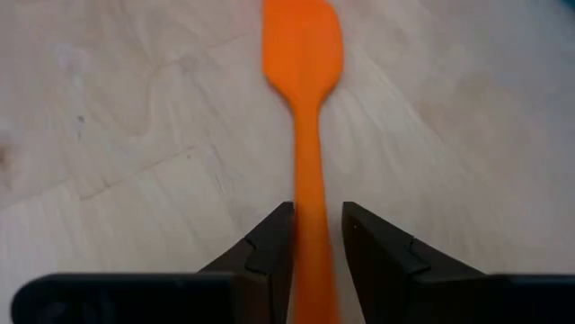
- move to the orange-red utensil in tool frame: 0.4 cm to the left, 6.6 cm up, 6.2 cm forward
